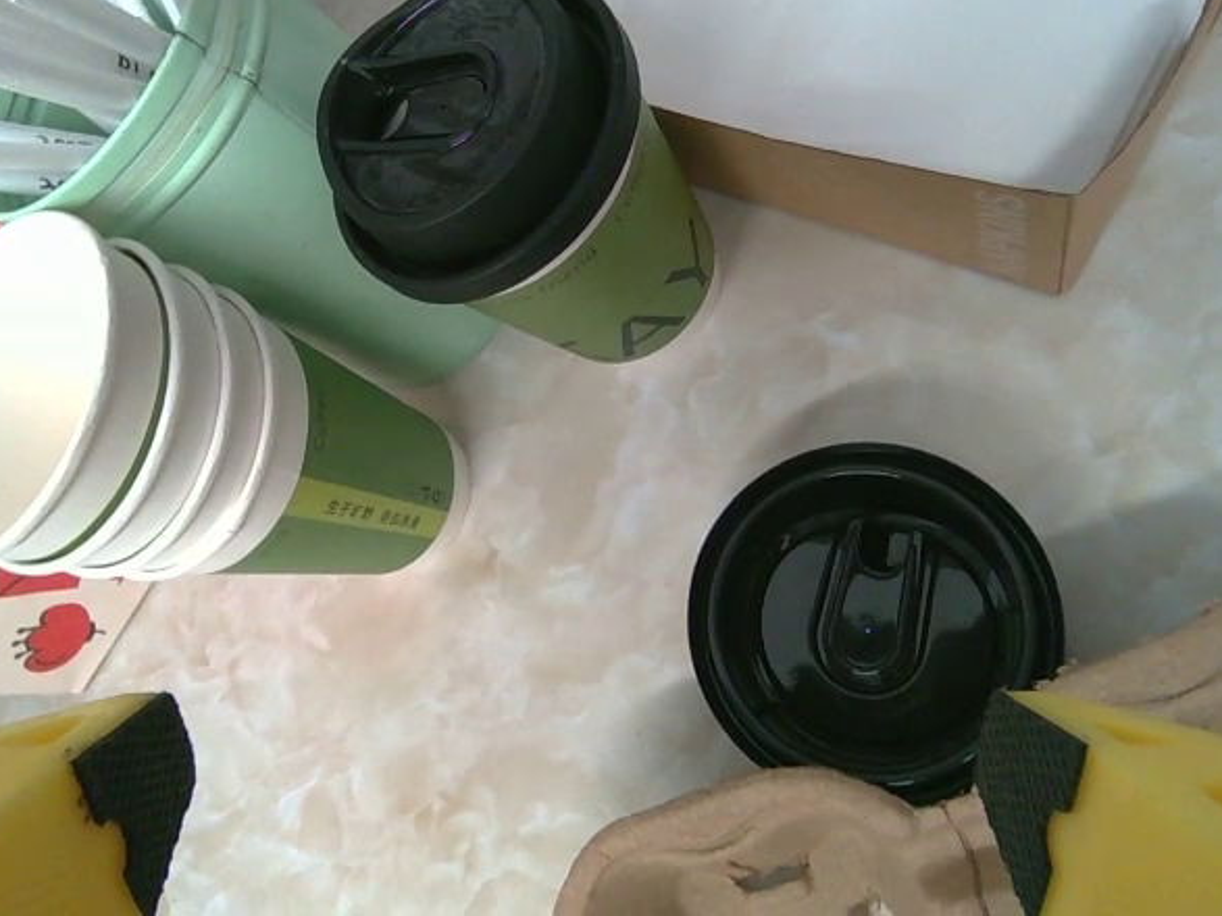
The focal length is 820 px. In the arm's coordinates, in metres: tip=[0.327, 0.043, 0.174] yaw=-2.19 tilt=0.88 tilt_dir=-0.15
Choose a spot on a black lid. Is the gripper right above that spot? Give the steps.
Black lid: at (875, 592)
Going straight down, the gripper lands at: (846, 704)
Error right in the image ≈ 0.010 m
Error up in the image ≈ 0.028 m
Image right, in the arm's axes = (cos(yaw), sin(yaw)) = (cos(-2.19), sin(-2.19)) = (-0.580, -0.814)
Image up, in the arm's axes = (-sin(yaw), cos(yaw)) = (0.814, -0.580)
Move = error right × image right + error up × image up = 0.010 × (-0.580, -0.814) + 0.028 × (0.814, -0.580) = (0.017, -0.024) m
Target = tip + move = (0.327, 0.043) + (0.017, -0.024) = (0.344, 0.019) m
Length of the move = √(0.017² + (-0.024)²) = 0.029 m
Lined up (within 0.02 m)? 0.029 ≥ 0.02, so no
